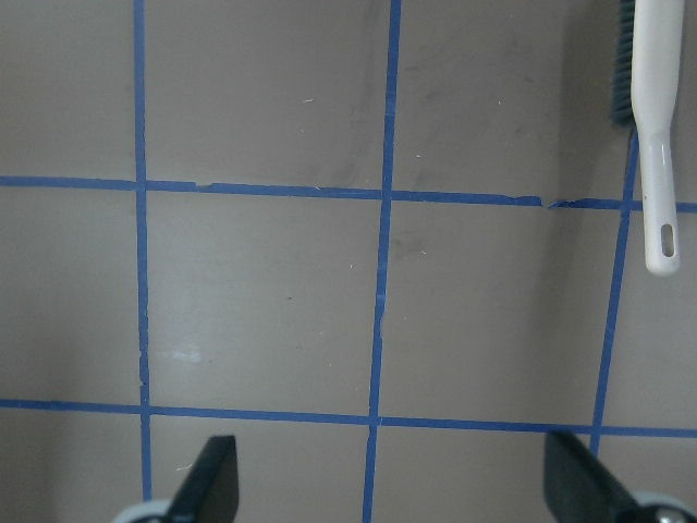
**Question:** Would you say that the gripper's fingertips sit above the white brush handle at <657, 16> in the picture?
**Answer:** no

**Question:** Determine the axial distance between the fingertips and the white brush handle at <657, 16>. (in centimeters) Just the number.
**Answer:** 28.5

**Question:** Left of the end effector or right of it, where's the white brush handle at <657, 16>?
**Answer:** right

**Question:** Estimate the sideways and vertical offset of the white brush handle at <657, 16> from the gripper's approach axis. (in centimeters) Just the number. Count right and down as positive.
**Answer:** 24.0, -23.4

